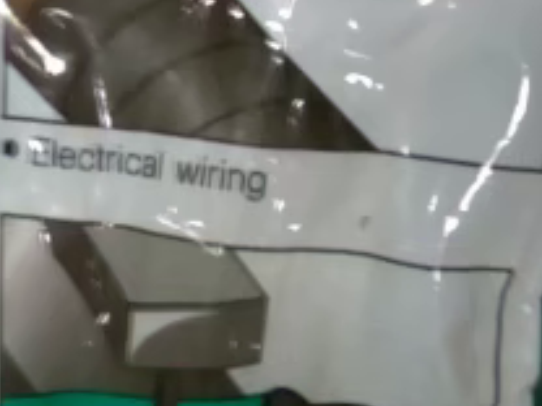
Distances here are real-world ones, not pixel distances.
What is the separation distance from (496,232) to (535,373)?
0.052 feet

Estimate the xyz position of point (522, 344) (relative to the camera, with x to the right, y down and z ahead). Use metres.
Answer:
(0.025, 0.014, 0.086)

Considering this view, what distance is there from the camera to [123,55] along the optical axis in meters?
0.08

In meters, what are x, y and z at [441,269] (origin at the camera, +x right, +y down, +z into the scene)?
(0.016, 0.006, 0.082)

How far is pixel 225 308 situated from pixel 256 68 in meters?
0.02

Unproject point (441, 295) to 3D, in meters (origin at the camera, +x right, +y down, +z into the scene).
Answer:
(0.016, 0.009, 0.083)

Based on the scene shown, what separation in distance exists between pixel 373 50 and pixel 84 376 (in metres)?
0.04

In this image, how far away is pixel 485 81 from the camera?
8.1cm

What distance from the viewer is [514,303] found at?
85mm

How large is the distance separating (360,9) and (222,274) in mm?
27

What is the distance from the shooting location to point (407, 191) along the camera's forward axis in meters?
0.08

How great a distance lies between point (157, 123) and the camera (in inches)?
3.09

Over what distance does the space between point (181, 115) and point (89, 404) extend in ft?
0.10

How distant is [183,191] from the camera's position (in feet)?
0.26

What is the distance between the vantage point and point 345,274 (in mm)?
81

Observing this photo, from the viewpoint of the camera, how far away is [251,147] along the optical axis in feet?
0.26

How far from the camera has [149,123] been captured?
0.08 m

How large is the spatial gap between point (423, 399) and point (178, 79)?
39 mm
